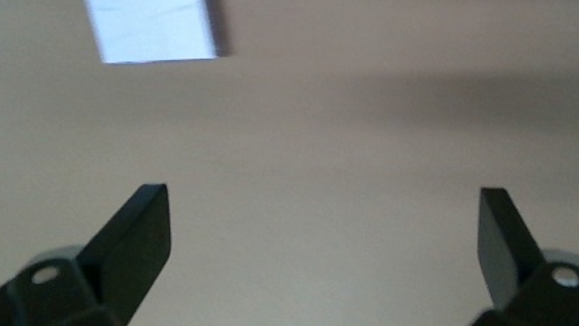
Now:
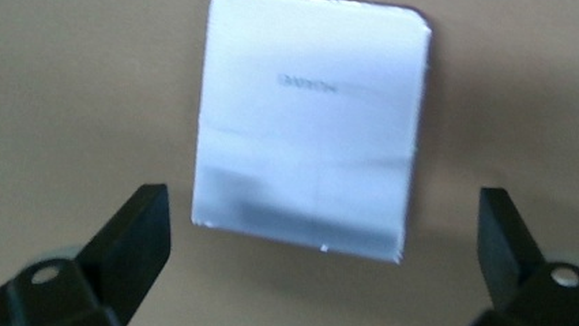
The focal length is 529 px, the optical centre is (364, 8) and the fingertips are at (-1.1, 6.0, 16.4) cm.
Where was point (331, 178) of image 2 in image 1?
[163, 21]
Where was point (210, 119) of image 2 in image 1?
[95, 5]
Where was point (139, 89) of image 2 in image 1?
[60, 0]
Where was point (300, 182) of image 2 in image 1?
[149, 27]
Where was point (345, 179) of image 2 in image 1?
[170, 20]
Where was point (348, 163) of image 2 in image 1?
[168, 11]
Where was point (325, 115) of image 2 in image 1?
out of view
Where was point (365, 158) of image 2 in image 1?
[176, 7]
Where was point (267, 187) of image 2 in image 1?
[134, 34]
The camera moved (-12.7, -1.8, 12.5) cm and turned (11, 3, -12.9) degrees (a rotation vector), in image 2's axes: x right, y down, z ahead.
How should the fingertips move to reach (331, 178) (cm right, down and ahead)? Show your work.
Match in image 1: (163, 21)
Lens distortion: small
Without the rotation = (163, 21) rotated by (-11, -3, 12.9) degrees = (118, 74)
Parallax in x = 118 - 331 = -213 px
Pixels from centre = 118 - 364 = -246 px
Depth = (focal length · move right - pixels from centre · move ahead) / parallax = (529 · (-12.7) - (-246) · 12.5) / (-213) = (-6718.3 - (-3075)) / (-213) = -3643.3 / (-213) = 17.1 cm
Right of the camera = (x - centre x) · depth / focal length = (331 - 364) · 17.1 / 529 = -1.1 cm
Down from the camera = (y - centre y) · depth / focal length = (178 - 8) · 17.1 / 529 = 5.5 cm
From the fingertips = (right, down, depth) - fingertips = (-1.1, 5.5, 17.1) - (-1.1, 6.0, 16.4) = (0.0, -0.5, 0.7) cm
Would the fingertips close on that exact spot? maybe
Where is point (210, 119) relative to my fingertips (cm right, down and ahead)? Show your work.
Match in image 1: (95, 5)
Lens distortion: small
Without the rotation = (95, 5) rotated by (-11, -3, 12.9) degrees = (54, 42)
Parallax in x = 54 - 210 = -156 px
Pixels from centre = 54 - 364 = -310 px
Depth = (focal length · move right - pixels from centre · move ahead) / parallax = (529 · (-12.7) - (-310) · 12.5) / (-156) = (-6718.3 - (-3875)) / (-156) = -2843.3 / (-156) = 18.2 cm
Right of the camera = (x - centre x) · depth / focal length = (210 - 364) · 18.2 / 529 = -5.3 cm
Down from the camera = (y - centre y) · depth / focal length = (119 - 8) · 18.2 / 529 = 3.8 cm
From the fingertips = (right, down, depth) - fingertips = (-5.3, 3.8, 18.2) - (-1.1, 6.0, 16.4) = (-4.2, -2.2, 1.8) cm
Would the fingertips close on that exact spot? no
